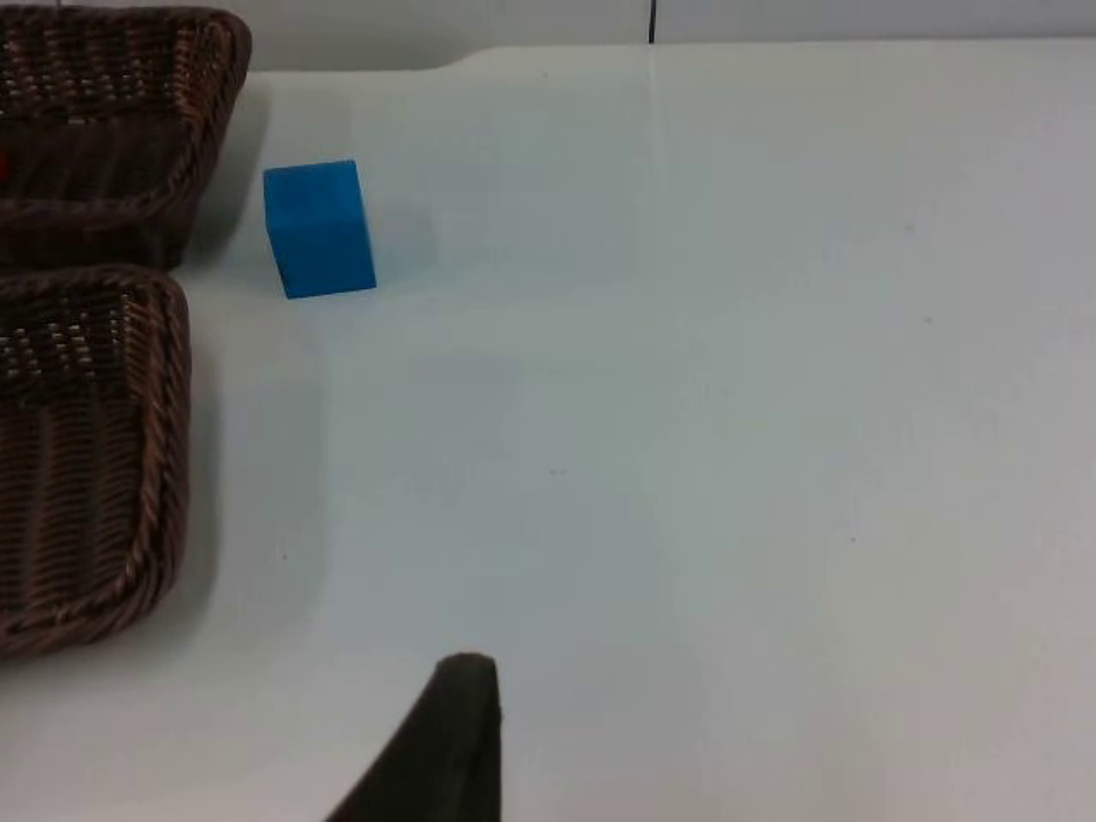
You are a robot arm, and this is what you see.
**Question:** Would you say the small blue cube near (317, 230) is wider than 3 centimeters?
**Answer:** Yes

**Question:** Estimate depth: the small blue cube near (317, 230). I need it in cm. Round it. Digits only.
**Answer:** 53

